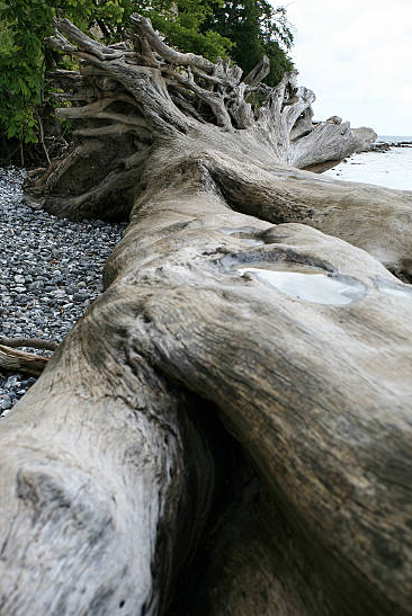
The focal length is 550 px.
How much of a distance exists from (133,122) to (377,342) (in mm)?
5029

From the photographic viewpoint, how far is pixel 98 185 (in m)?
6.47

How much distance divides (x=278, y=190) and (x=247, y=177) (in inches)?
11.8

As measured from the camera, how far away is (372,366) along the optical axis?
1531mm

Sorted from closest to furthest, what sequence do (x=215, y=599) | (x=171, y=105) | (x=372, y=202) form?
(x=215, y=599), (x=372, y=202), (x=171, y=105)

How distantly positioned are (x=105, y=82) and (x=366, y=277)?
4.97 metres

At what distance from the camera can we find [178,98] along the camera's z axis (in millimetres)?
6629

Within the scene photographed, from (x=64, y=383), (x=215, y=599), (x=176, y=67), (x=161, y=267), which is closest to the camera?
(x=215, y=599)

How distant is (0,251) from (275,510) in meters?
4.30

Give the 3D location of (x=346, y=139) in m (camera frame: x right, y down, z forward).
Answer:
(2.22, -2.67, 8.68)

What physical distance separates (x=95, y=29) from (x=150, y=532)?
14.0 metres

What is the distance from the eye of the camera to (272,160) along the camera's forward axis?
592 cm

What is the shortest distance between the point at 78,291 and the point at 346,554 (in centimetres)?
348

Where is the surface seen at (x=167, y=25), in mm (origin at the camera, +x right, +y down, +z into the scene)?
(-903, -6575, 12802)

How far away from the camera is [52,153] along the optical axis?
10.2 metres

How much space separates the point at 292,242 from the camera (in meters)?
2.70

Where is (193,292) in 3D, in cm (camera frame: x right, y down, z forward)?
(-5, -6, 204)

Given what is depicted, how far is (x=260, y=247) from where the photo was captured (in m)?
2.53

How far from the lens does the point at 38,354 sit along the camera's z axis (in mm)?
3322

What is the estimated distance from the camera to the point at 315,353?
5.15 ft

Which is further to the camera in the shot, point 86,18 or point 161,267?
point 86,18

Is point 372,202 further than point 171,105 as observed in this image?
No

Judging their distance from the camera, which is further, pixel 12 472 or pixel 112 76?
pixel 112 76
